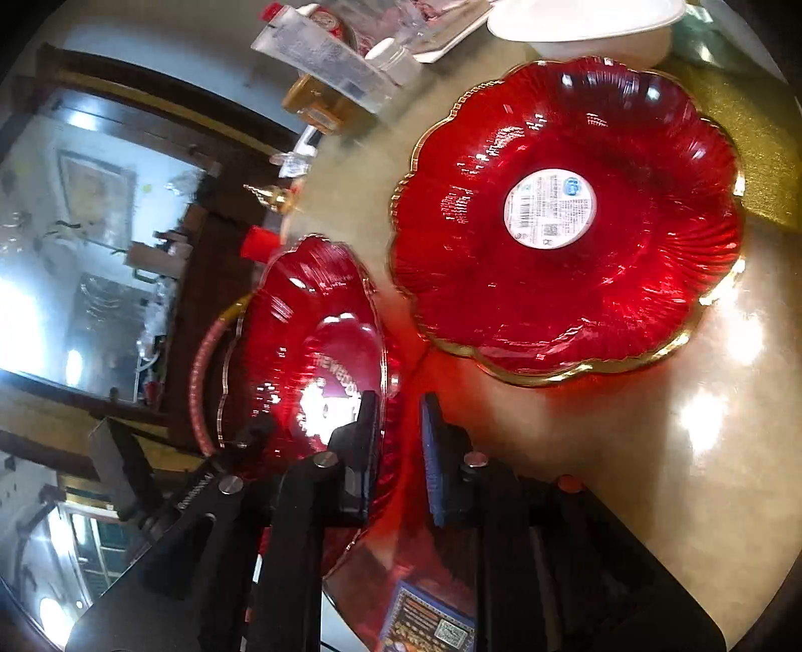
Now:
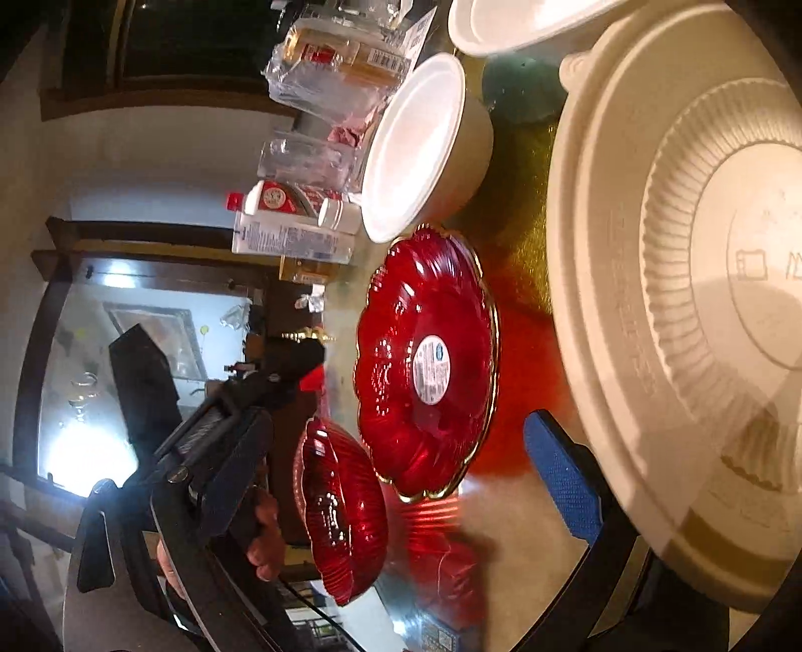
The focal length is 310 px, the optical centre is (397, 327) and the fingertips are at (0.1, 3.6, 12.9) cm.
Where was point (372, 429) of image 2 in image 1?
[421, 264]
